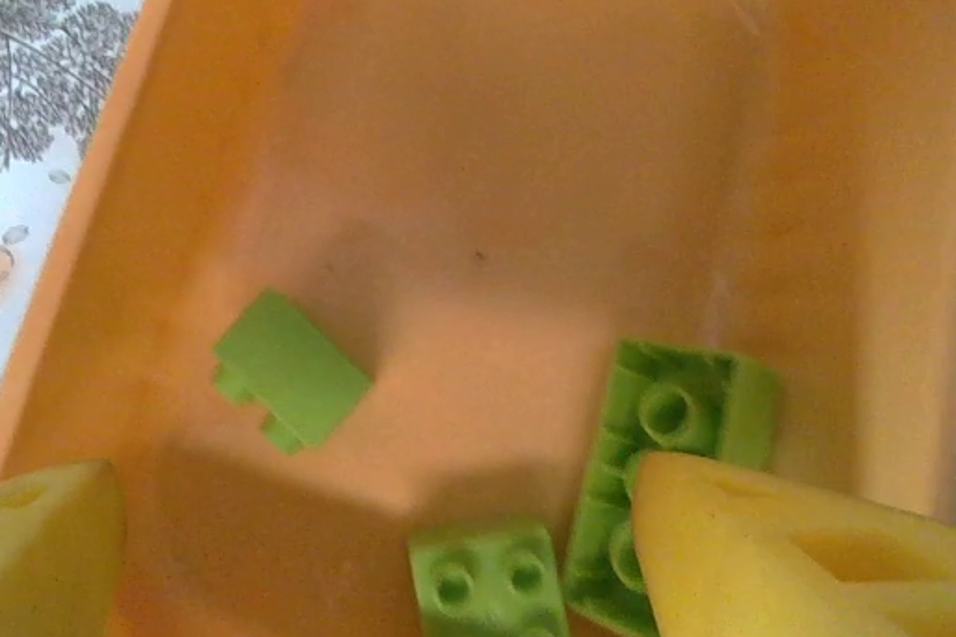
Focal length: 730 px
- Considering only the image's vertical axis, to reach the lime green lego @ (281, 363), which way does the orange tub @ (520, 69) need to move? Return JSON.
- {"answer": "down"}
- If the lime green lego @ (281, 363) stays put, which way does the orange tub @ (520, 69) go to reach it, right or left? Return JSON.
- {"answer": "left"}
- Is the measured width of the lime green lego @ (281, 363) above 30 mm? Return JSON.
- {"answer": false}
